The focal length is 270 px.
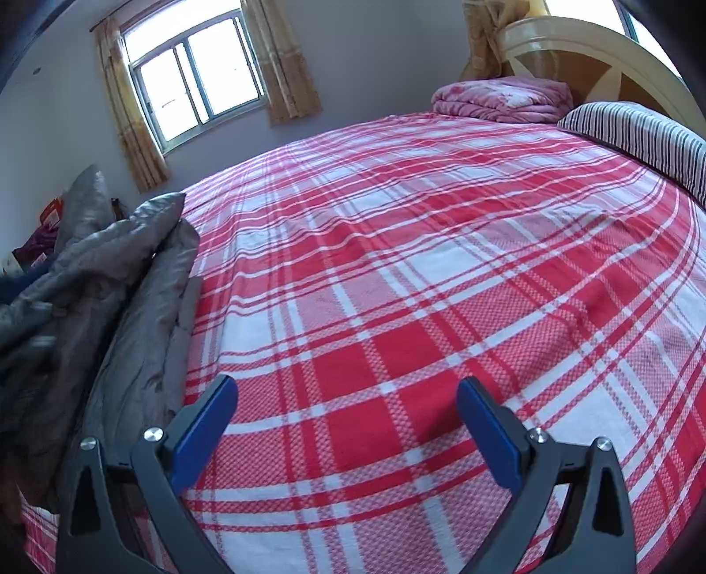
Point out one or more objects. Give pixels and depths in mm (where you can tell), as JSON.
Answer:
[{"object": "red plaid bed", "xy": [397, 287], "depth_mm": 184}, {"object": "curtained window", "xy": [194, 80]}, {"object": "wooden headboard", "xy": [596, 58]}, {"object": "grey puffer jacket", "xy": [133, 287]}, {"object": "striped pillow", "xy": [640, 137]}, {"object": "folded pink blanket", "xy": [503, 100], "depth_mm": 616}]

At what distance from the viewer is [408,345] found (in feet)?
0.477

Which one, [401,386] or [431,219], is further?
[431,219]

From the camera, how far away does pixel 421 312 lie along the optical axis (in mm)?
161

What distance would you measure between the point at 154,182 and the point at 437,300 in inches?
89.49

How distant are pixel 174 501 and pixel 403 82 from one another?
2.364m

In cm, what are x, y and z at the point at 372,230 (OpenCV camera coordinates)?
(2.8, -7.0, 25.5)

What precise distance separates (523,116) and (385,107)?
1.405 meters

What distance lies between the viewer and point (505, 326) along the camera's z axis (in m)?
0.133

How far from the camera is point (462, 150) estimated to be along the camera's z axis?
0.417m

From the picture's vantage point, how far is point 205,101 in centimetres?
144.2

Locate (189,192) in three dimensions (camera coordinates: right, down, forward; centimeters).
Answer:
(-65.8, -47.2, 95.5)

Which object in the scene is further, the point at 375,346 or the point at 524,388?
the point at 375,346

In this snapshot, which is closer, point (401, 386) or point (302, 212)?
point (401, 386)

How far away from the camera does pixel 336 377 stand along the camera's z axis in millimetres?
143

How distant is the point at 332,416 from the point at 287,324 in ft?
0.266

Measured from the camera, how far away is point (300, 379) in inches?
5.83

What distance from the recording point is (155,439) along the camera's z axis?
0.196ft
